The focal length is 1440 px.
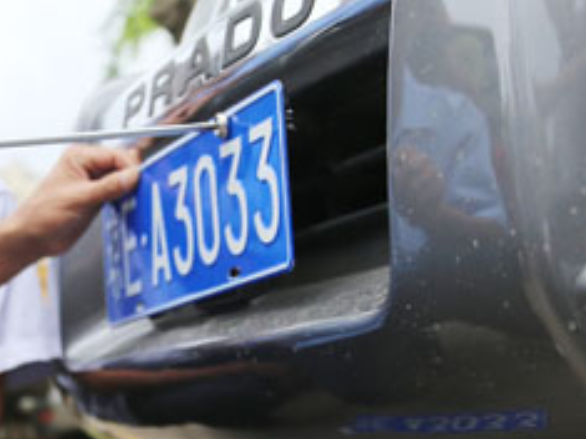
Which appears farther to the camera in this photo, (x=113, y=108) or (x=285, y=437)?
(x=113, y=108)

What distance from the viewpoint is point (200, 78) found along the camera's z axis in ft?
5.02

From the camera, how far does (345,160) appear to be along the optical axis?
1439 millimetres

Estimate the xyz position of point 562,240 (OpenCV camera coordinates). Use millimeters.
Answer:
(183, 15, 1021)

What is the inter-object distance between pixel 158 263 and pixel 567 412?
2.07ft

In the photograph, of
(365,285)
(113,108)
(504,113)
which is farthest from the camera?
(113,108)

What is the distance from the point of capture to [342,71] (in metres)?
1.33

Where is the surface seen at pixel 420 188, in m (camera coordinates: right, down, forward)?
(0.10, -0.02, 1.14)

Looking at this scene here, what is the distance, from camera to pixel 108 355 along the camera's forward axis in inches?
65.7

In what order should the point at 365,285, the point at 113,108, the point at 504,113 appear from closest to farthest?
the point at 504,113 → the point at 365,285 → the point at 113,108

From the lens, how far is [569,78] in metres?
1.05

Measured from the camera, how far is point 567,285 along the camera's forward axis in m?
1.02

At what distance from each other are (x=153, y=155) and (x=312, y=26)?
1.23ft

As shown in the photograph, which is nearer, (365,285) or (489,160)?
(489,160)

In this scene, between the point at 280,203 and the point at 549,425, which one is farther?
the point at 280,203

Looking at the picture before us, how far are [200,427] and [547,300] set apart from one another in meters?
0.54

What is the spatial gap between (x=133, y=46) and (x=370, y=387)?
7465 millimetres

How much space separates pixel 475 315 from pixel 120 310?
694 mm

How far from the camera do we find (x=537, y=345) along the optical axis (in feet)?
3.43

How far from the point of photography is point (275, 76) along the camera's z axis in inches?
55.0

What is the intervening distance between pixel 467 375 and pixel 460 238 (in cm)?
11

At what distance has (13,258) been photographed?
5.71ft

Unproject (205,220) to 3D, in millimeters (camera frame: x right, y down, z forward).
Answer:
(-90, 1, 1486)
